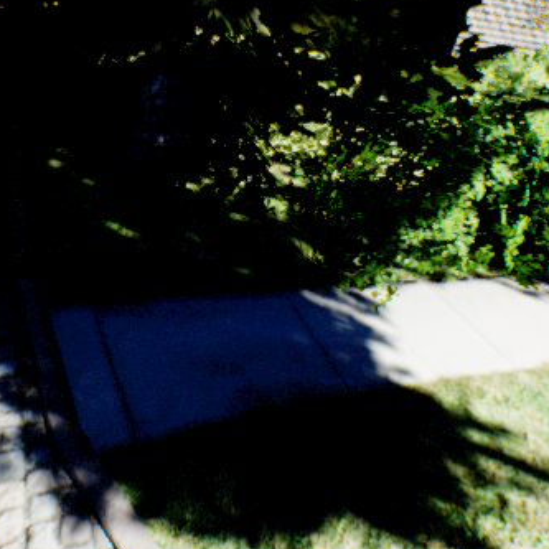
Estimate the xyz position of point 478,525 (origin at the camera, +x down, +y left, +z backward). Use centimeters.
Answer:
(140, -115, -370)

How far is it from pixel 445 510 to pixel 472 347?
179 centimetres

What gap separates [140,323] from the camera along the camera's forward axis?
4.13 metres

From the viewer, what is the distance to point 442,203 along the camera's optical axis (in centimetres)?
495

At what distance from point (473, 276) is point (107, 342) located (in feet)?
13.5

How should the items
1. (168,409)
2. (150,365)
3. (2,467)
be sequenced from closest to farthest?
(2,467), (168,409), (150,365)

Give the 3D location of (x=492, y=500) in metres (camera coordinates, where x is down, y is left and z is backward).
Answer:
(1.33, -1.29, -3.88)

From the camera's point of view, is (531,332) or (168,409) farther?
(531,332)

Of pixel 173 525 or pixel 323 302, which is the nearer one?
pixel 173 525

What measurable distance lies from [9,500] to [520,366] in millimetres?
4135

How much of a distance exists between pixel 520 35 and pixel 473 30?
106 cm

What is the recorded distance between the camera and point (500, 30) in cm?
908

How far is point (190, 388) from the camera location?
150 inches

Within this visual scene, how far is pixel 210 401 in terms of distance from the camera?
376 centimetres

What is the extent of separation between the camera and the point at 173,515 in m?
3.09

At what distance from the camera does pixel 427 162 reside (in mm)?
5878

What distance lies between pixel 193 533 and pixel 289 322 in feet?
6.42

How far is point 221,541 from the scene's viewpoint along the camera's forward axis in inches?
121

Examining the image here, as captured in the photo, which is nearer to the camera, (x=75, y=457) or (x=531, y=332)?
(x=75, y=457)

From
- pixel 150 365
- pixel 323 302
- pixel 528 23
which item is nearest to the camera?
pixel 150 365

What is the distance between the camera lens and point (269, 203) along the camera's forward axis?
6.11 metres

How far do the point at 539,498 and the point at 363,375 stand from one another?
1250 mm

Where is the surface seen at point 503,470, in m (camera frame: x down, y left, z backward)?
(1.22, -1.45, -4.11)
